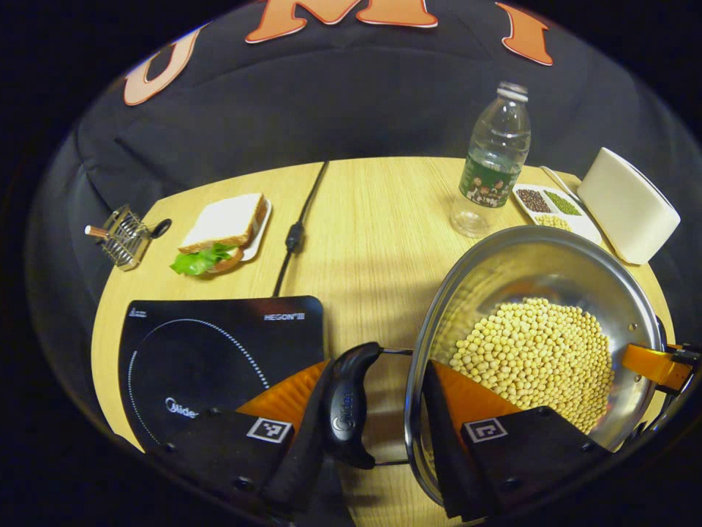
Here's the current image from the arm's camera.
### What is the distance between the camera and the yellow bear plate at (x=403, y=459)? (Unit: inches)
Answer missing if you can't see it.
missing

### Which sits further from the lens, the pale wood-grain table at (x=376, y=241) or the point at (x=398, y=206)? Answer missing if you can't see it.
point at (x=398, y=206)

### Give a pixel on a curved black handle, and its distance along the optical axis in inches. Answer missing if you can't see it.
(x=347, y=402), 3.8 inches

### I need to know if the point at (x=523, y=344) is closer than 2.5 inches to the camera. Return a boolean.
False

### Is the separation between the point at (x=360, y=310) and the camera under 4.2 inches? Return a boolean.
False

